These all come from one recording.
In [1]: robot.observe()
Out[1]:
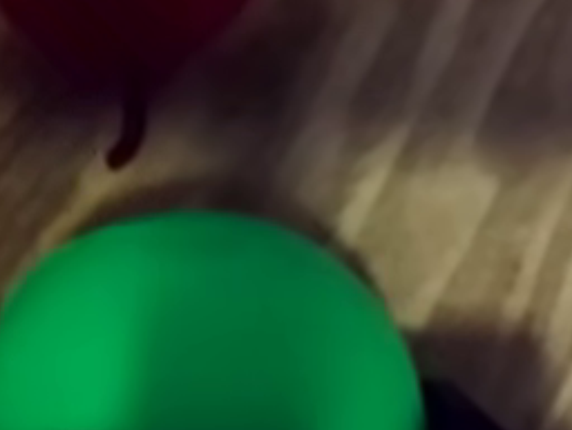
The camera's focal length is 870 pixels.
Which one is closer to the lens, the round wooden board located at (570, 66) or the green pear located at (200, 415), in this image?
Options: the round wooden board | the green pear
the green pear
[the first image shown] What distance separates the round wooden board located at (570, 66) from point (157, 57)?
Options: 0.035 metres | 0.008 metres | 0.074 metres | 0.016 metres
0.074 metres
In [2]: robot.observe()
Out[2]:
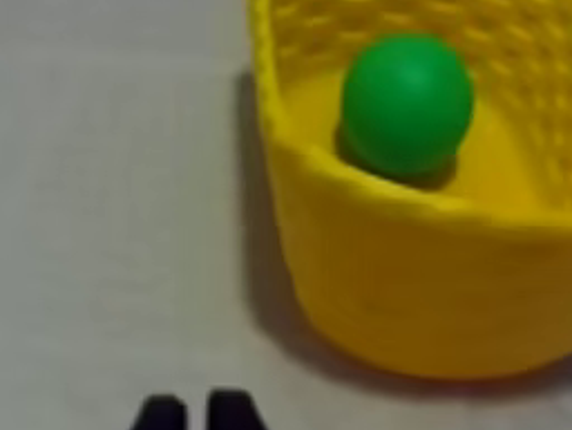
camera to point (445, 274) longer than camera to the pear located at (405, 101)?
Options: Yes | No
No
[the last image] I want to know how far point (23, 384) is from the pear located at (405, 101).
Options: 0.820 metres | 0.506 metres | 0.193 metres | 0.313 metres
0.193 metres
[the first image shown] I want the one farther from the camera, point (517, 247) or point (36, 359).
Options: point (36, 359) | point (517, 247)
point (517, 247)
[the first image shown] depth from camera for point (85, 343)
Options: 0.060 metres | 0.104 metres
0.104 metres
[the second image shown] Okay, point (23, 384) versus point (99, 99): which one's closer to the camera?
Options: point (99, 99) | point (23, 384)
point (23, 384)
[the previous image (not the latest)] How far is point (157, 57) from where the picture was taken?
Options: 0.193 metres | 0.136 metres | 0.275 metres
0.136 metres
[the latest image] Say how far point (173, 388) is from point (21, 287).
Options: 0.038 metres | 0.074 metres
0.074 metres
